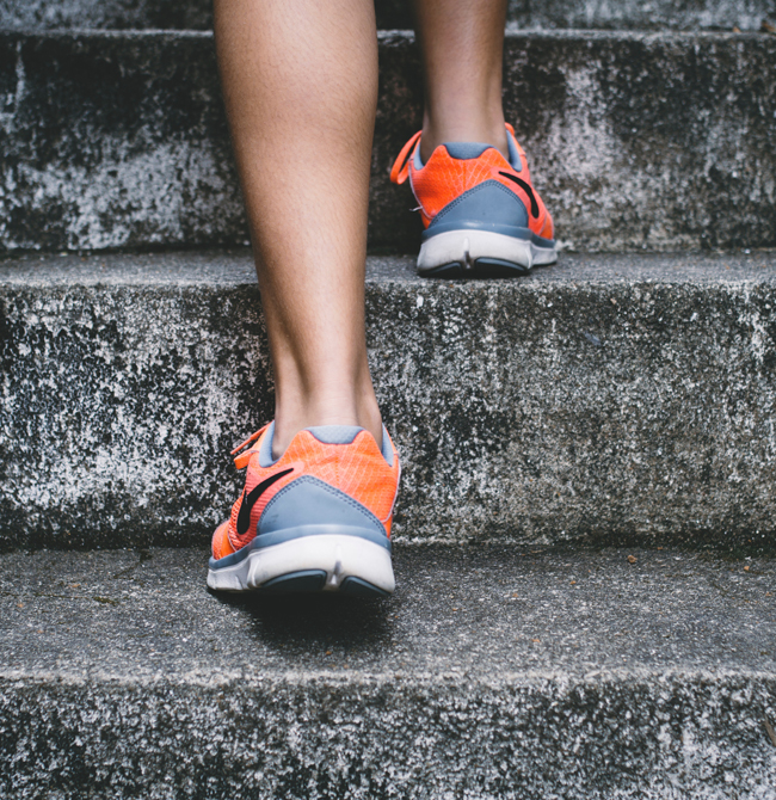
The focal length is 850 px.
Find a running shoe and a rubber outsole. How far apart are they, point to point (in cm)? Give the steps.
Running shoe: at (310, 516), depth ≈ 39.8 cm
Rubber outsole: at (308, 568), depth ≈ 38.9 cm
Offset in the image plane ≈ 2.3 cm
Depth offset = 39.8 − 38.9 = 0.9 cm
Total distance = √(offset in the image plane² + depth offset²) = √(2.3² + 0.9²) = 2.5 cm
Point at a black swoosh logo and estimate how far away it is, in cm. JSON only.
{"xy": [253, 498], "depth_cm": 42.2}
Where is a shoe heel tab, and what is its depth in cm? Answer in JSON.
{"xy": [334, 434], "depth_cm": 41.6}
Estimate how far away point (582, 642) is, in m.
0.413
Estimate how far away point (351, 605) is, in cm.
44.6
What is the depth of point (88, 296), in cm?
50.7
